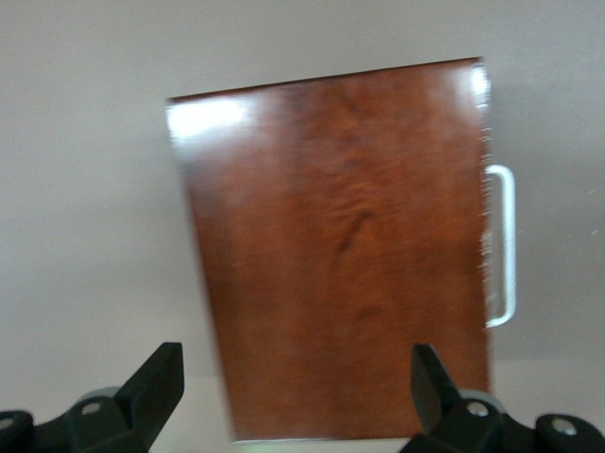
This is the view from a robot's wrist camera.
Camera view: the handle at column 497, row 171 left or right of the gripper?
Right
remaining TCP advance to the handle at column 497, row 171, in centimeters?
36.4 cm
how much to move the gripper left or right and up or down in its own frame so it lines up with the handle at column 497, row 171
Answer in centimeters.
Right by 24.5 cm / up by 9.1 cm
